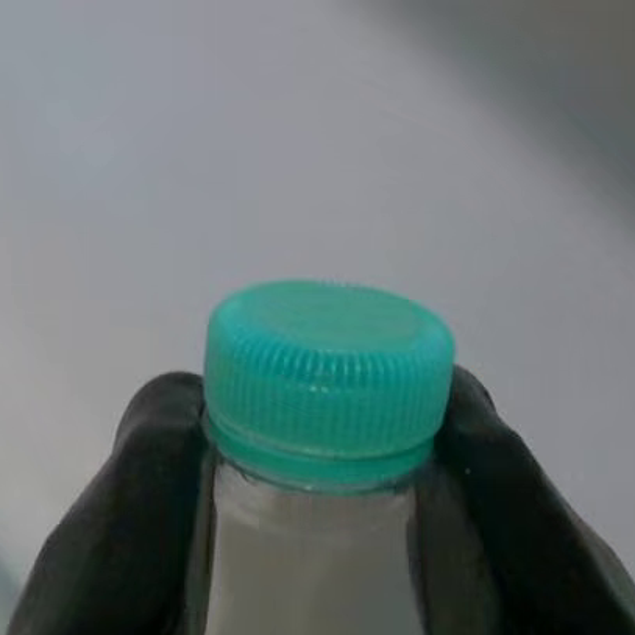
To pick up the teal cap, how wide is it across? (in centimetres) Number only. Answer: 2.9
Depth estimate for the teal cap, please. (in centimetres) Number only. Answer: 6.7
